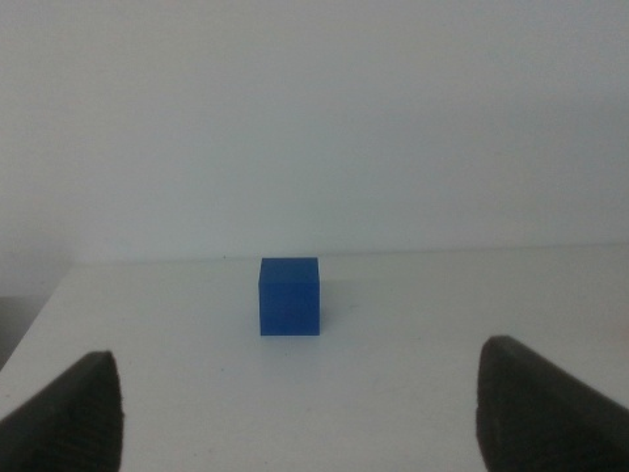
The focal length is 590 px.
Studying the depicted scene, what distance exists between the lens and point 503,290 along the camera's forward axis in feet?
1.90

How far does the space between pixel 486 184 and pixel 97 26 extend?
41.4 centimetres

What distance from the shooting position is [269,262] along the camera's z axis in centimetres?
53.1

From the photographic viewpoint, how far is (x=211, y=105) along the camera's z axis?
579 millimetres

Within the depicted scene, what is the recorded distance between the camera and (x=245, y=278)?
60.9 cm

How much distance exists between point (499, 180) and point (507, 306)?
0.14 meters

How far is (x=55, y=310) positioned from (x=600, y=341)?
1.575ft

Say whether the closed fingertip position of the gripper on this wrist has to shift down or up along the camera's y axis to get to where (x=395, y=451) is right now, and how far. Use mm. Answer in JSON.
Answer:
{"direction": "down", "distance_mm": 106}

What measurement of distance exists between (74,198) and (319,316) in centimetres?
29.7

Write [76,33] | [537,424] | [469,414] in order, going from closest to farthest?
[537,424] → [469,414] → [76,33]

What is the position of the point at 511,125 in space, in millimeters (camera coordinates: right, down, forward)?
(197, -111, 607)

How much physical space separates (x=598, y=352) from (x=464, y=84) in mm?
273

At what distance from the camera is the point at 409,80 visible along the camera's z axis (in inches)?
22.97

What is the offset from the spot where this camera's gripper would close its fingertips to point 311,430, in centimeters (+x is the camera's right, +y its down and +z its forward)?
(0.0, 9.9, 27.8)

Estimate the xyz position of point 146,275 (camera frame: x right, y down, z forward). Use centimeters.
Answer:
(-17.8, 4.2, 61.9)

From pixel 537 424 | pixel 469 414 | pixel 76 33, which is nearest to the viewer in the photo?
pixel 537 424

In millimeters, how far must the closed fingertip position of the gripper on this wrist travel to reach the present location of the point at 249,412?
313

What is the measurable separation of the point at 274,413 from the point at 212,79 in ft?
1.06

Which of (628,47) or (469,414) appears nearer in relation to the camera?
(469,414)

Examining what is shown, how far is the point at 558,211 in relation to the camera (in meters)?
0.65

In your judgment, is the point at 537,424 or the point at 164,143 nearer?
the point at 537,424

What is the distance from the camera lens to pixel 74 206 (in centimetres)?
61.0

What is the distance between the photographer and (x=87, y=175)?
59.8cm

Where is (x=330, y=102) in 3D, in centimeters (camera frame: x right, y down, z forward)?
(1.6, -13.1, 58.6)

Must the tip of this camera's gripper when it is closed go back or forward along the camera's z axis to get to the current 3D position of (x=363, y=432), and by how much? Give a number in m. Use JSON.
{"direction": "forward", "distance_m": 0.279}

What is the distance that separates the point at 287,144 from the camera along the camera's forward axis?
1.964ft
